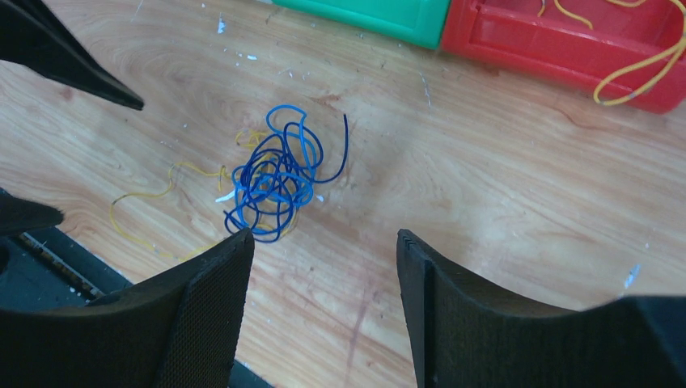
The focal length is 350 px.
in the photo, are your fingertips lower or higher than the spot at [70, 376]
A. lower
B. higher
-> B
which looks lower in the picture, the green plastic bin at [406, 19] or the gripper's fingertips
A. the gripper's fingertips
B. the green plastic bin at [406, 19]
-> A
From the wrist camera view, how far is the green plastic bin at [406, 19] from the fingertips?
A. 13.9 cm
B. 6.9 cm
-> A
